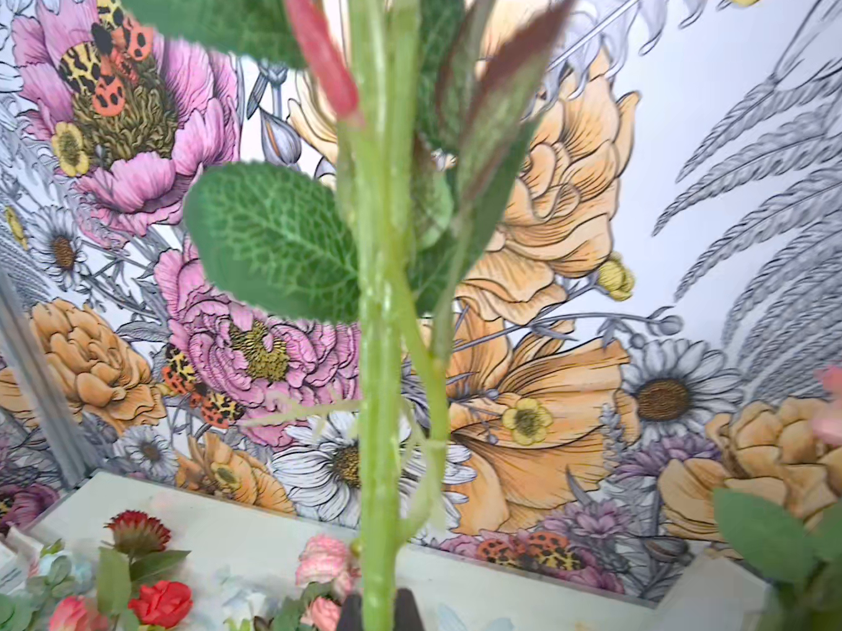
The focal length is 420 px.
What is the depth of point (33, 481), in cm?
78.7
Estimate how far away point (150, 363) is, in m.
0.69
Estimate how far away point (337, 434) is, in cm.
63.4
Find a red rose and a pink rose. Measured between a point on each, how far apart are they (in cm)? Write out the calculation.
Red rose: pixel (160, 606), depth ≈ 55.4 cm
Pink rose: pixel (74, 622), depth ≈ 53.8 cm
Gap across the image ≈ 10.5 cm
Depth gap = 55.4 - 53.8 = 1.6 cm
Straight-line distance = √(gap across the image² + depth gap²) = √(10.5² + 1.6²) = 10.6 cm
